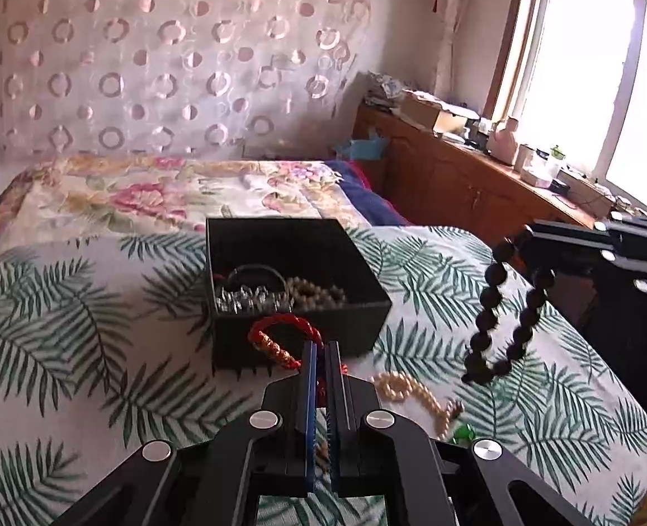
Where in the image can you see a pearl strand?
(410, 391)

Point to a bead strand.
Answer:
[315, 290]

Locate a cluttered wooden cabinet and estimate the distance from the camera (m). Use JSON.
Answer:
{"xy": [478, 170], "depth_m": 1.430}

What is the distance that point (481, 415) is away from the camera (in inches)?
9.41

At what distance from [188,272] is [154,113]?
5.967ft

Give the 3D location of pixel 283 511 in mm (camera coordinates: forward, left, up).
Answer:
(158, 22, -142)

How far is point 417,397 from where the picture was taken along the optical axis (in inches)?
9.76

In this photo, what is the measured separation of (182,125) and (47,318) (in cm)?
189.0

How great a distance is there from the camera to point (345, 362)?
0.27 m

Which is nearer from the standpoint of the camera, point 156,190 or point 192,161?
point 156,190

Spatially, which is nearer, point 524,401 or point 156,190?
point 524,401

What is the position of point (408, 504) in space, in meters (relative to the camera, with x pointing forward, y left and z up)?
(0.052, -0.016, -0.046)

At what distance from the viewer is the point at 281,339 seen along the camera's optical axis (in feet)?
0.73

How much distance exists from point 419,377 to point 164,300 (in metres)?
0.23

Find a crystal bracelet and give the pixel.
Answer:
[249, 301]

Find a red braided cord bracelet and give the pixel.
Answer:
(278, 339)

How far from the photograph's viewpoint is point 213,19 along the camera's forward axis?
1492mm

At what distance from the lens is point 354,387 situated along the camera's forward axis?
0.313 ft

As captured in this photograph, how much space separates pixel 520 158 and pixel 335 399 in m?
1.74

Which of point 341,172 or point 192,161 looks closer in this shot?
point 192,161

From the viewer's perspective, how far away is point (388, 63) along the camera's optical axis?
2059mm

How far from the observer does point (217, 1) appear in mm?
1429

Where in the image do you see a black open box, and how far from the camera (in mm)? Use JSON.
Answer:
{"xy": [298, 243], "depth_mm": 330}
